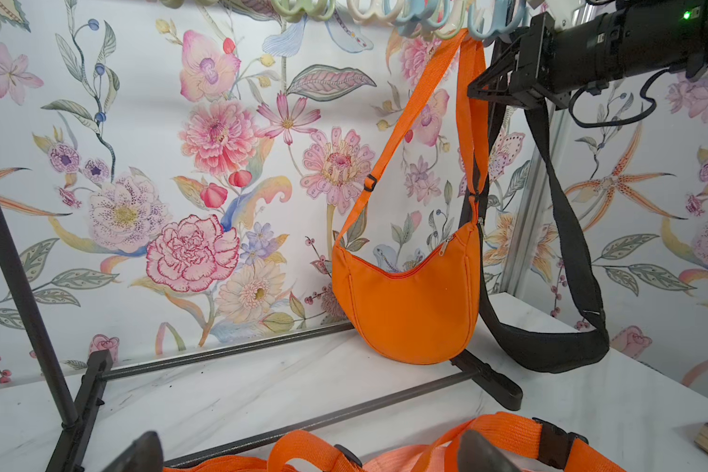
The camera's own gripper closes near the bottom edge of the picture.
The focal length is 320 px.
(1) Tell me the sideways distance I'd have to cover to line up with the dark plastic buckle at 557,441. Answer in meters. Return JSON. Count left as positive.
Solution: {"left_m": -0.268}
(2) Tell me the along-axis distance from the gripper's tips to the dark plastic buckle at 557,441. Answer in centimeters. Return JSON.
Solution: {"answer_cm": 16.8}
